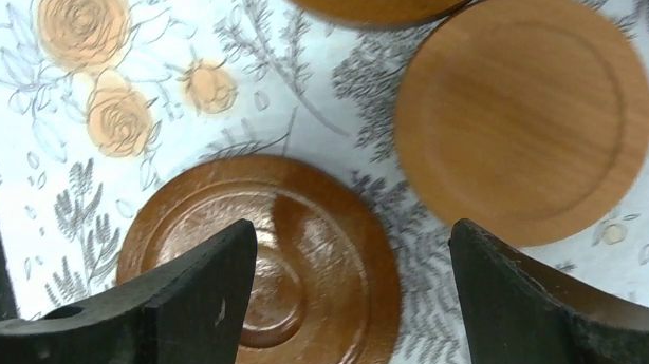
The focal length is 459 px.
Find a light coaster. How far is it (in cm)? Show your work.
Location: (524, 115)
Edges: (402, 75), (646, 158)
Size in pixels = sqrt((646 - 402)^2 + (158 - 75)^2) = 258 px
Actual size: about 9.0 cm
Distance = focal length * actual size / size in pixels = 459 * 9.0 / 258 = 16.0 cm
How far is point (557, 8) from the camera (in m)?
0.154
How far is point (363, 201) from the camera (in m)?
0.174
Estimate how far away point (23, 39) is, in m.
0.178
